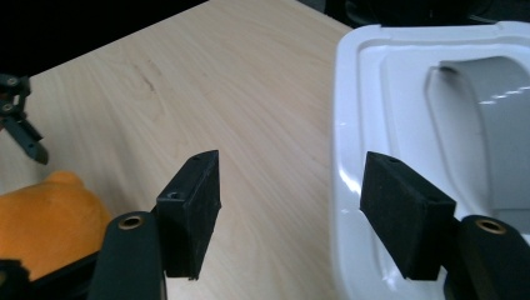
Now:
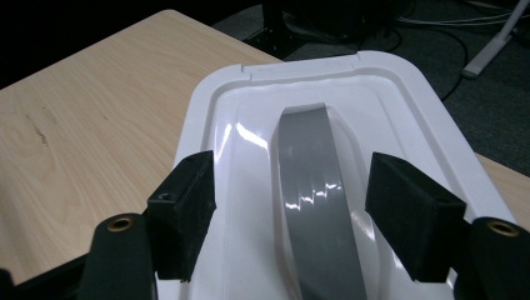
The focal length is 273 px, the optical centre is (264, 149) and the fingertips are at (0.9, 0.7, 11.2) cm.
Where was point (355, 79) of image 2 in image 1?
[495, 47]
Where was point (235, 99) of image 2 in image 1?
[373, 55]
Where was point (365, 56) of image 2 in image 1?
[507, 26]
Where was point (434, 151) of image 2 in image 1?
out of view
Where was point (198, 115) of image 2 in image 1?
[348, 63]
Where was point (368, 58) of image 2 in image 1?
[509, 27]
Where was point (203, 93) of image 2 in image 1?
[348, 45]
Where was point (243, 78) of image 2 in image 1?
[384, 36]
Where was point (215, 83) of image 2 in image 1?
[358, 38]
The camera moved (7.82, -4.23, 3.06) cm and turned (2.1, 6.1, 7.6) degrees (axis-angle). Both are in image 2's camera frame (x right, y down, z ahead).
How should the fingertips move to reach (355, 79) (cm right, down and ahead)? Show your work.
Same point in image 1: (495, 47)
Lens distortion: small
Corrected for the turn = (495, 47) rotated by (-2.1, -6.1, -7.6) degrees = (433, 40)
Parallax in x = 433 - 355 = 78 px
Pixels from centre = 433 - 264 = 169 px
Depth = (focal length * move right - pixels from centre * move ahead) / parallax = (273 * 7.82 - 169 * 3.06) / 78 = (2134.86 - 517.14) / 78 = 1617.72 / 78 = 20.7 cm
Right of the camera = (x - centre x) * depth / focal length = (355 - 264) * 20.7 / 273 = 6.9 cm
Down from the camera = (y - centre y) * depth / focal length = (79 - 149) * 20.7 / 273 = -5.3 cm
Offset = (right, down, depth) - fingertips = (6.9, -5.3, 20.7) - (0.9, 0.7, 11.2) = (6.0, -6.0, 9.5) cm
Between the fingers? no
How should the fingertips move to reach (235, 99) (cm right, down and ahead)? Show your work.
Same point in image 1: (373, 55)
Lens distortion: small
Corrected for the turn = (373, 55) rotated by (-2.1, -6.1, -7.6) degrees = (328, 58)
Parallax in x = 328 - 235 = 93 px
Pixels from centre = 328 - 264 = 64 px
Depth = (focal length * move right - pixels from centre * move ahead) / parallax = (273 * 7.82 - 64 * 3.06) / 93 = (2134.86 - 195.84) / 93 = 1939.02 / 93 = 20.8 cm
Right of the camera = (x - centre x) * depth / focal length = (235 - 264) * 20.8 / 273 = -2.2 cm
Down from the camera = (y - centre y) * depth / focal length = (99 - 149) * 20.8 / 273 = -3.8 cm
Offset = (right, down, depth) - fingertips = (-2.2, -3.8, 20.8) - (0.9, 0.7, 11.2) = (-3.1, -4.5, 9.6) cm
Between the fingers? no
